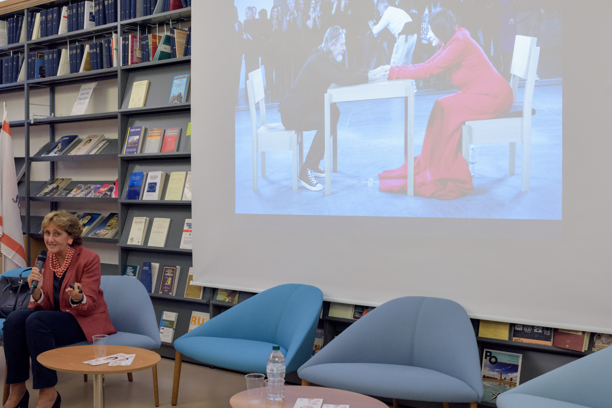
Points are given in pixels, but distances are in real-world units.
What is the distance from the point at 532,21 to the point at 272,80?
1.73 metres

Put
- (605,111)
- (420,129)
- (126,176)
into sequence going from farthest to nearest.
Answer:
1. (126,176)
2. (420,129)
3. (605,111)

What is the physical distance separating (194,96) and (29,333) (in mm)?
1971

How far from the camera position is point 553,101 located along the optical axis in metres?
2.98

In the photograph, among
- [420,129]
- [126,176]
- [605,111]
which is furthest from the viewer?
[126,176]

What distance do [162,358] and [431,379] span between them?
247 cm

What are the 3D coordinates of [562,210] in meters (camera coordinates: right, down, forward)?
(1.32, 0.03, 2.98)

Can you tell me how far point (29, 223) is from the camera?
562 centimetres

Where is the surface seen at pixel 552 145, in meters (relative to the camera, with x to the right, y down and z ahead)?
(1.29, -0.30, 2.99)

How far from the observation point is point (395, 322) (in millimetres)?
3211

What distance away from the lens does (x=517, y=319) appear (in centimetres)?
312

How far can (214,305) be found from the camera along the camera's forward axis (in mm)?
4382

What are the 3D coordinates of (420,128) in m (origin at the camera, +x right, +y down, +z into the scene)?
(0.67, -0.45, 3.39)

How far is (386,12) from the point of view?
11.4 ft

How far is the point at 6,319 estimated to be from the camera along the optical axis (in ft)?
11.1

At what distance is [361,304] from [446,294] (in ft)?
1.77

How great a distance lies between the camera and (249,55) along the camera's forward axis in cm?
409

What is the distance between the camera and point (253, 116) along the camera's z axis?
4.08 metres

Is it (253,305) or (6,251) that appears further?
(6,251)

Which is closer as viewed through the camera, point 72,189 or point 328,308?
point 328,308

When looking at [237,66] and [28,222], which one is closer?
[237,66]

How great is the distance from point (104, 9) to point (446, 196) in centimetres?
350

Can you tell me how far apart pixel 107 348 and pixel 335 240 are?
1.45 meters
